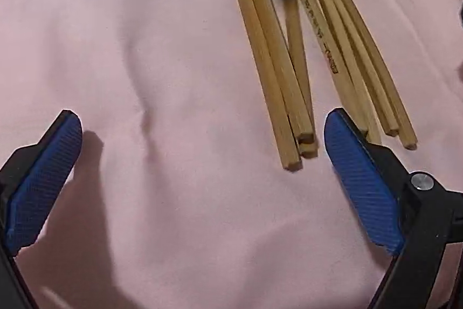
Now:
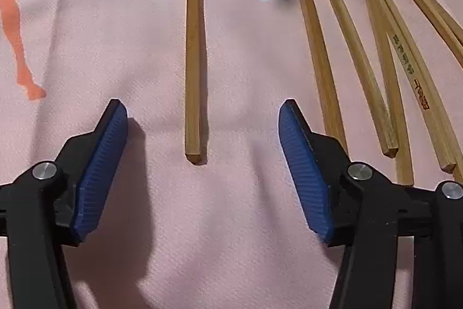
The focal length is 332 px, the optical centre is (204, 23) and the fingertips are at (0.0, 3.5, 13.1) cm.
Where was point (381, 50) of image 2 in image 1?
[288, 14]
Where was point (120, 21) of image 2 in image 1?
[34, 1]
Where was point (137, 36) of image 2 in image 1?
[49, 13]
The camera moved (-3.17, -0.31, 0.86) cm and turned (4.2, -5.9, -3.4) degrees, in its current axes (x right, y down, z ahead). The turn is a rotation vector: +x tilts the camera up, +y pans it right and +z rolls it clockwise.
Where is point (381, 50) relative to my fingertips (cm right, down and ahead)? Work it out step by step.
Match in image 1: (288, 14)
Lens distortion: too large to triangulate
Depth by eye ≈ 16.2 cm
Right of the camera ≈ 9.6 cm
Down from the camera ≈ 1.4 cm
Offset = (right, down, depth) - fingertips = (9.6, 1.4, 16.2) - (0.0, 3.5, 13.1) = (9.6, -2.1, 3.1) cm
Between the fingers? no
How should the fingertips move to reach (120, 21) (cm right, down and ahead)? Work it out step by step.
Match in image 1: (34, 1)
Lens distortion: too large to triangulate
Depth by eye ≈ 16.1 cm
Right of the camera = (x - centre x) · depth / focal length = (120 - 204) · 16.1 / 332 = -4.1 cm
Down from the camera = (y - centre y) · depth / focal length = (21 - 23) · 16.1 / 332 = -0.1 cm
Offset = (right, down, depth) - fingertips = (-4.1, -0.1, 16.1) - (0.0, 3.5, 13.1) = (-4.1, -3.6, 3.0) cm
Between the fingers? no
